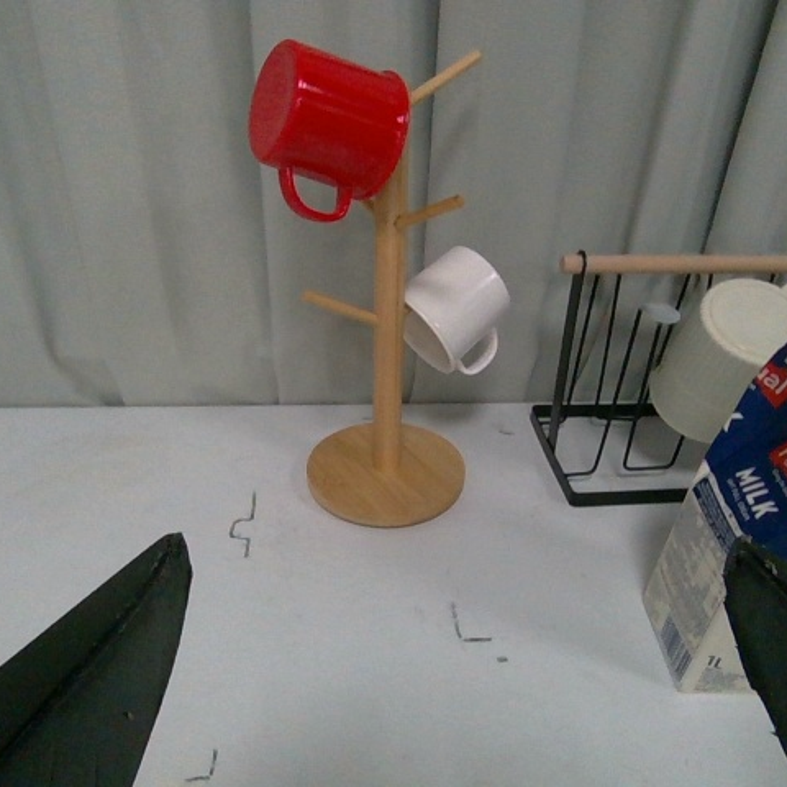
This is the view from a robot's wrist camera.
Q1. Using a heat-style depth colormap where near is light and far is dark, would the cup or the wooden mug tree be the darker patch? Answer the cup or the wooden mug tree.
A1. the wooden mug tree

Q2. If the arm drove the camera straight at either of the cup or the wooden mug tree at the same speed, which would leave less time to stop before impact?
A2. the cup

